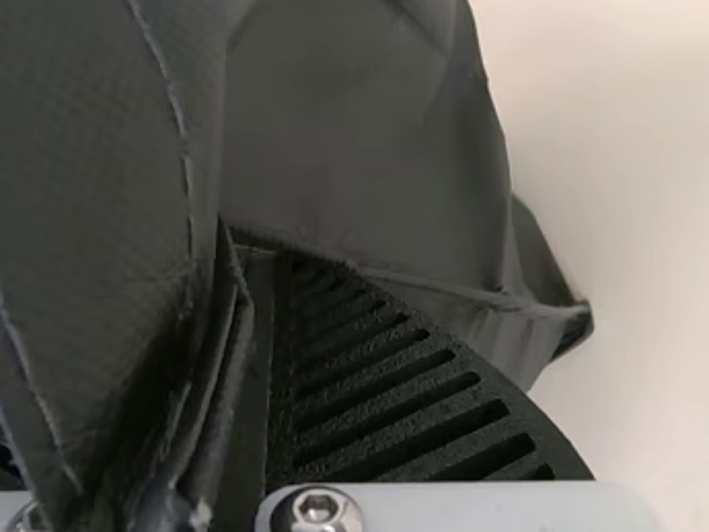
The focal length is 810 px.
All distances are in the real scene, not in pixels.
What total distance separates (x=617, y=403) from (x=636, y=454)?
0.076 ft

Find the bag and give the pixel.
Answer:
(99,3)

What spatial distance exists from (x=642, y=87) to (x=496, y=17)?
0.087 m

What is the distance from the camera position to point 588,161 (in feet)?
1.336

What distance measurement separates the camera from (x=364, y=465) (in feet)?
0.264

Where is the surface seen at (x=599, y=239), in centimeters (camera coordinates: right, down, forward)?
(11.7, -1.3, 39.7)

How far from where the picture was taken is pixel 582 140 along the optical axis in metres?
0.411

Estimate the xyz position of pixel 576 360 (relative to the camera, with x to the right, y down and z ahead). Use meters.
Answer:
(0.102, 0.043, 0.386)

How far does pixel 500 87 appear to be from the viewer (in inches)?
16.92

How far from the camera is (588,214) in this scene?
0.401 m

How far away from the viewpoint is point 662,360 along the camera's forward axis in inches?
14.79

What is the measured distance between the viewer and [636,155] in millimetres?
402

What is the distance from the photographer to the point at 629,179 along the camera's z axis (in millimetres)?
399
